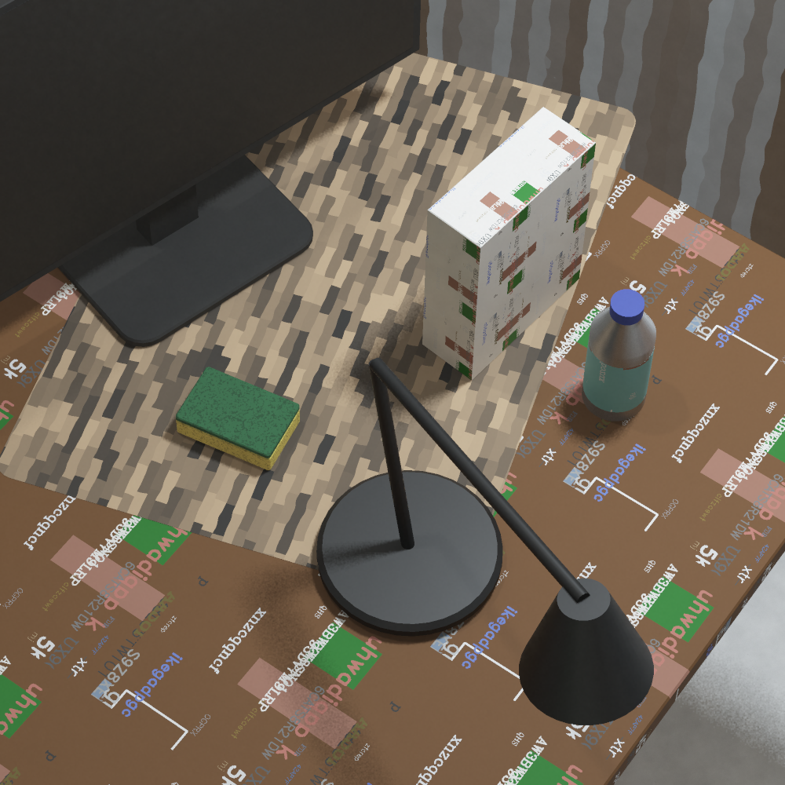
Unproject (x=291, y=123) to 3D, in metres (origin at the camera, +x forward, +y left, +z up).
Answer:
(2.441, 0.096, 0.256)

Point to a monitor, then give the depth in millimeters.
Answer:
(167, 141), 2325 millimeters

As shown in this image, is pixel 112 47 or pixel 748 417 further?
pixel 748 417

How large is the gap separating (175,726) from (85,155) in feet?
1.662

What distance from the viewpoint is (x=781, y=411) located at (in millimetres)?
2362

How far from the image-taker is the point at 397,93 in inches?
101.10

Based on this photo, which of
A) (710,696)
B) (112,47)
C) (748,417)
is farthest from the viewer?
(710,696)

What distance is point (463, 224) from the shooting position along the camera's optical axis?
2.218 meters

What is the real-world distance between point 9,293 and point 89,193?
0.120 meters

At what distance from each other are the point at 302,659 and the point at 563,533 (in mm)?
263

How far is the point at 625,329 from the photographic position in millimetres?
2257

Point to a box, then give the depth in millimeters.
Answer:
(506, 242), 2244 millimeters

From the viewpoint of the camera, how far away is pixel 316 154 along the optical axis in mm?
2523

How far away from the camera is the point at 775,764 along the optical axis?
2.966m

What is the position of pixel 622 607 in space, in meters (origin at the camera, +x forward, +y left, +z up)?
(2.246, -0.201, -0.189)

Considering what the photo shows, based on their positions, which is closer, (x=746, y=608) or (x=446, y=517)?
(x=446, y=517)

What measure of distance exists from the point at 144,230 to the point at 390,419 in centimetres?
41.6

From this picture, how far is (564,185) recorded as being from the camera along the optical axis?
2272 mm

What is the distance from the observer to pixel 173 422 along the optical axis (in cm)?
234.7
